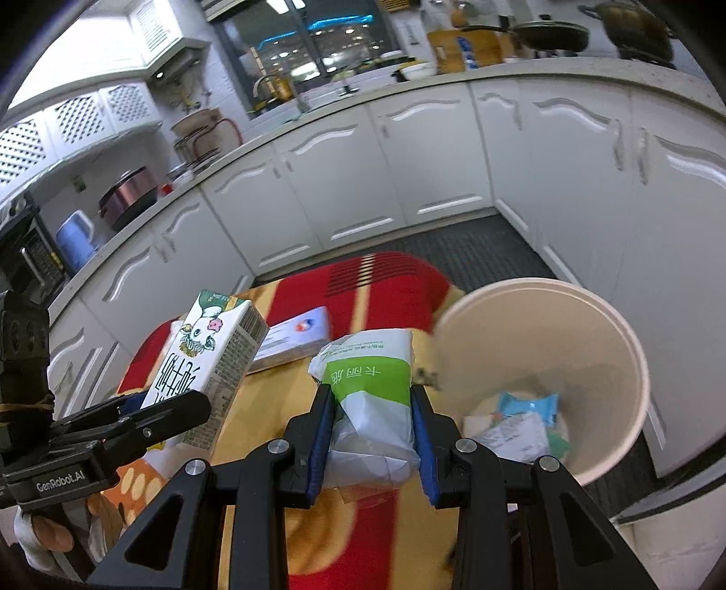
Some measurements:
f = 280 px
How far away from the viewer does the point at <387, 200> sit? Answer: 126 centimeters or so.
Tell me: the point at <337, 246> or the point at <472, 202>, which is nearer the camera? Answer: Closer: the point at <472, 202>
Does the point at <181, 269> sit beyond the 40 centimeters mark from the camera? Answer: yep
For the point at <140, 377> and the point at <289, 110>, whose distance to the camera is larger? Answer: The point at <289, 110>, I'd say.
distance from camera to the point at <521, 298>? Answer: Roughly 34 centimeters.
